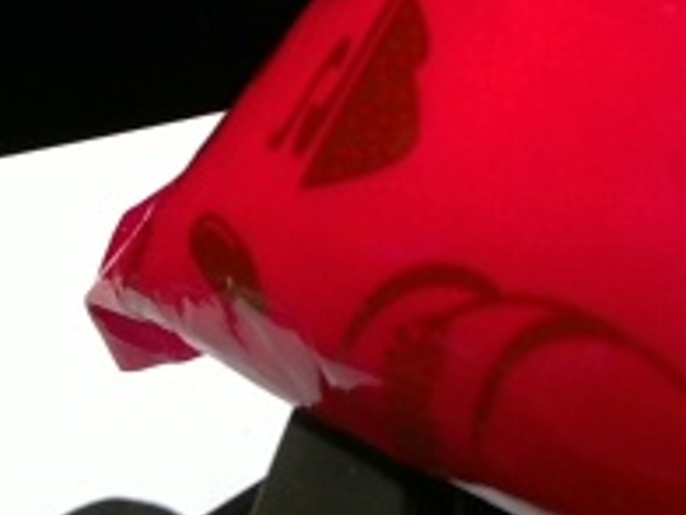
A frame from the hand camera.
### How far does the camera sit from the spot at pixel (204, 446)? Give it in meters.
0.24

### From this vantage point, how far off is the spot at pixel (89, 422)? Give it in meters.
0.25

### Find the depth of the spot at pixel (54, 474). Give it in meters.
0.23

